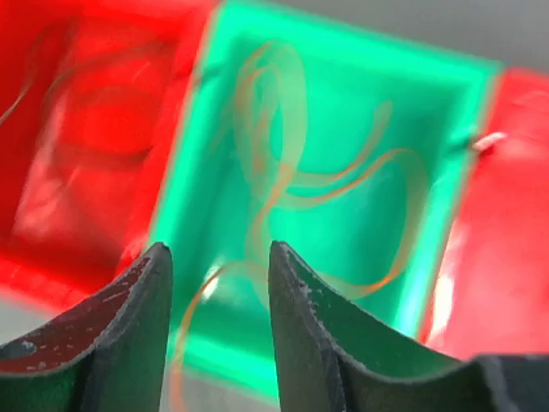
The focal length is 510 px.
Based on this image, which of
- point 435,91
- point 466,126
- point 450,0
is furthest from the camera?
point 450,0

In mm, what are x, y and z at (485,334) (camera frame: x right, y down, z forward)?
(115, 70, 290)

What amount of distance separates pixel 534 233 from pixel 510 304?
1.61 inches

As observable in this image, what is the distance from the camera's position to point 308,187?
29.7 centimetres

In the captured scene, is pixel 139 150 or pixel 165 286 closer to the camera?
pixel 165 286

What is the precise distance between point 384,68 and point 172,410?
0.230 meters

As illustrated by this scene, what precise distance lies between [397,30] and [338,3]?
37 mm

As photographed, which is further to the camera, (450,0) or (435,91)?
(450,0)

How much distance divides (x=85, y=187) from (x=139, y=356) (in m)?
0.240

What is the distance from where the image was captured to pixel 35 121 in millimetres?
298

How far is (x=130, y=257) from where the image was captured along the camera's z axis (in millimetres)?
227

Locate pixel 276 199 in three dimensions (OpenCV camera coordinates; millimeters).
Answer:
(1, -4, 298)

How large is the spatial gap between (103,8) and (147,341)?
0.215 metres

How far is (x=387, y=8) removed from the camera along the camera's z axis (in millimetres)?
293

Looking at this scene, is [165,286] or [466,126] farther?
[466,126]

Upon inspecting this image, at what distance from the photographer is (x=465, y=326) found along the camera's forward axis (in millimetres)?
291

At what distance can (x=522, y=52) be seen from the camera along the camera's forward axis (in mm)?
287

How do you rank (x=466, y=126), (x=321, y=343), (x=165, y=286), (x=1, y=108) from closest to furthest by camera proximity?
(x=321, y=343) < (x=165, y=286) < (x=466, y=126) < (x=1, y=108)

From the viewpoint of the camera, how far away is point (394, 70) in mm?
225

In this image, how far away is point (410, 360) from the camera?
2.81 inches

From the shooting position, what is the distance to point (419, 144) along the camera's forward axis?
0.924ft

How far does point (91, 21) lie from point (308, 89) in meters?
0.136

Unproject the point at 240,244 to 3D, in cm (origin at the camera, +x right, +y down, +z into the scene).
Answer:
(-2.1, 2.3, 30.1)
